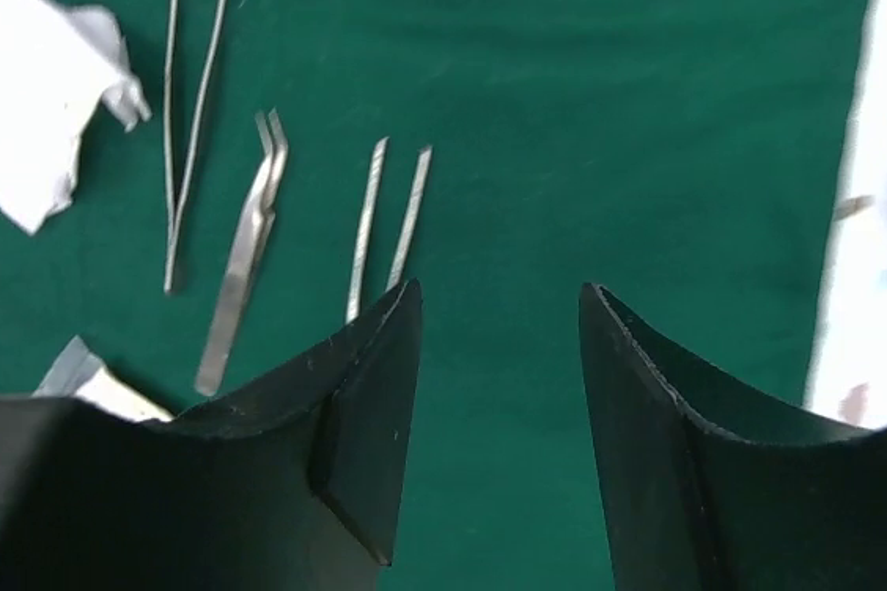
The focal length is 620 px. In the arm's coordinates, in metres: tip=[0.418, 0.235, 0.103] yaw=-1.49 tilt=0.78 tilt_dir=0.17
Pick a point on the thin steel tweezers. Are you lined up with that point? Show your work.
Thin steel tweezers: pixel (257, 214)
Spot straight below the gripper: (520, 249)
Offset right in the image ≈ -0.100 m
Offset up in the image ≈ 0.012 m
Image right, in the arm's axes = (cos(yaw), sin(yaw)) = (cos(-1.49), sin(-1.49)) = (0.081, -0.997)
Image up, in the arm's axes = (-sin(yaw), cos(yaw)) = (0.997, 0.081)
Move = offset right × image right + offset up × image up = -0.100 × (0.081, -0.997) + 0.012 × (0.997, 0.081) = (0.004, 0.101) m
Target = tip + move = (0.418, 0.235) + (0.004, 0.101) = (0.422, 0.336) m
Length of the move = √(0.004² + 0.101²) = 0.101 m
Lined up (within 0.02 m)? 0.101 ≥ 0.02, so no
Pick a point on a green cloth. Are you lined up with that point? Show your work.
Green cloth: pixel (612, 24)
Spot straight below the gripper: (520, 249)
Offset right in the image ≈ 0.033 m
Offset up in the image ≈ 0.082 m
Image right, in the arm's axes = (cos(yaw), sin(yaw)) = (cos(-1.49), sin(-1.49)) = (0.081, -0.997)
Image up, in the arm's axes = (-sin(yaw), cos(yaw)) = (0.997, 0.081)
Move = offset right × image right + offset up × image up = 0.033 × (0.081, -0.997) + 0.082 × (0.997, 0.081) = (0.084, -0.026) m
Target = tip + move = (0.418, 0.235) + (0.084, -0.026) = (0.502, 0.209) m
Length of the move = √(0.084² + (-0.026)²) = 0.088 m
Lined up (within 0.02 m)? 0.088 ≥ 0.02, so no
